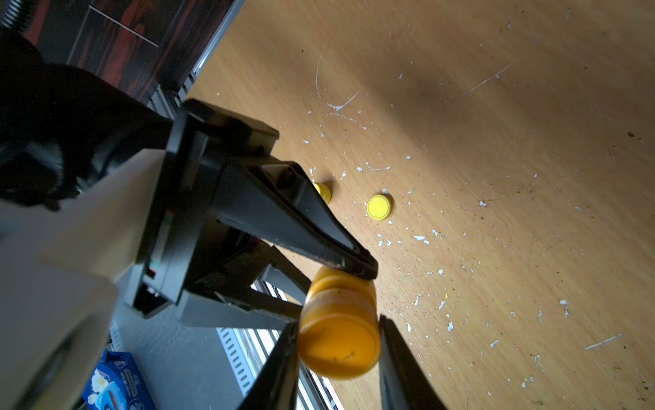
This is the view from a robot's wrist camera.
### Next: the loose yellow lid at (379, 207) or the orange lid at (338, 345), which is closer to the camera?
the orange lid

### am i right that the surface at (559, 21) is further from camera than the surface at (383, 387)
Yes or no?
yes

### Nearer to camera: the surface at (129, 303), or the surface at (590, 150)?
the surface at (129, 303)

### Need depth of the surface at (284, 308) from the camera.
11.2 cm

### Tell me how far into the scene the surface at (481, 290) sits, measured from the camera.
26.6 cm

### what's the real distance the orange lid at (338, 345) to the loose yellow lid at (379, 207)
24.3 cm

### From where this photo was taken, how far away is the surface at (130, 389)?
51.8 cm

